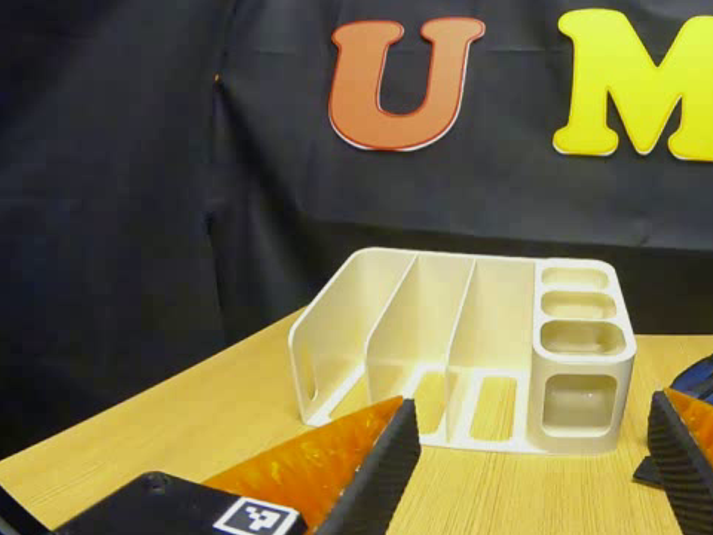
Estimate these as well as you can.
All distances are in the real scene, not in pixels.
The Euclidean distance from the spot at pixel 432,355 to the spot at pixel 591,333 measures 26.3 cm.
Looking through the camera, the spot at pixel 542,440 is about 41.9 cm away.
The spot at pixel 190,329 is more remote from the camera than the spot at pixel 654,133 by 38.3 cm.
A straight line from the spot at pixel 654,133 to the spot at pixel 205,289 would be 96.0 cm long.
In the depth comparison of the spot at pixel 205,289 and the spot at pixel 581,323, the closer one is the spot at pixel 581,323.
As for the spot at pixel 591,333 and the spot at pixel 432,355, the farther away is the spot at pixel 432,355.
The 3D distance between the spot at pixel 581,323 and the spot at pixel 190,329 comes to 83.4 cm.
